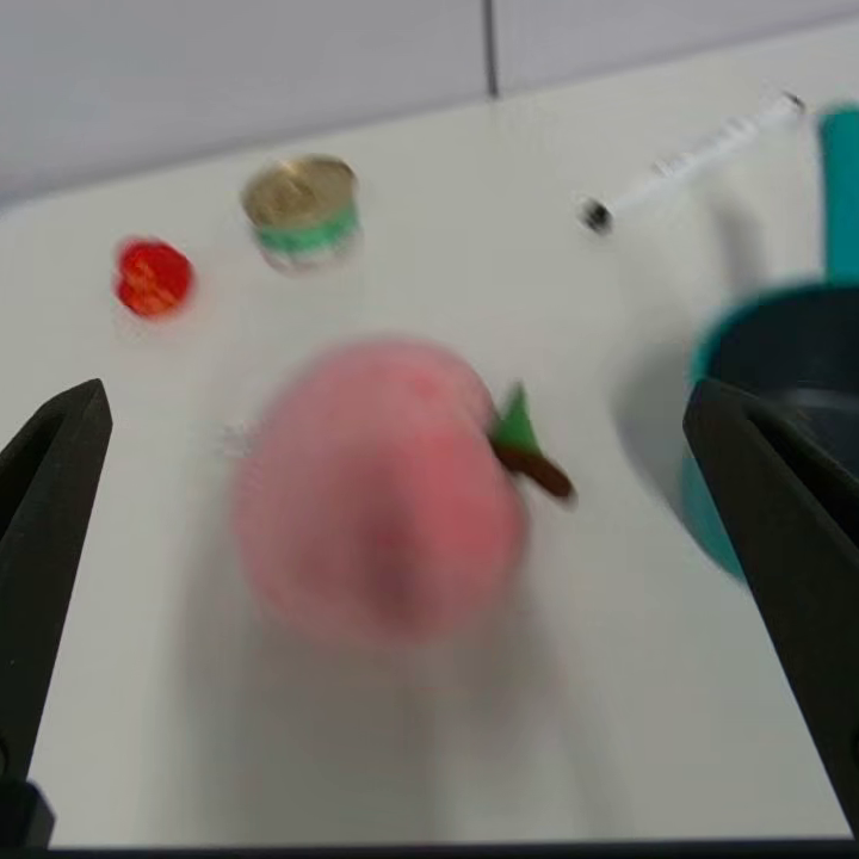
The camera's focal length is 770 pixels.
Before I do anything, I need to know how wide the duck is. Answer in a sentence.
The duck is roughly 4.2 cm across.

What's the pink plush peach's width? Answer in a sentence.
The physical width of the pink plush peach comes out to 9.0 cm.

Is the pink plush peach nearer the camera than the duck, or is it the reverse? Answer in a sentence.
Of the pink plush peach and the duck, the one in front from the camera's view is the pink plush peach.

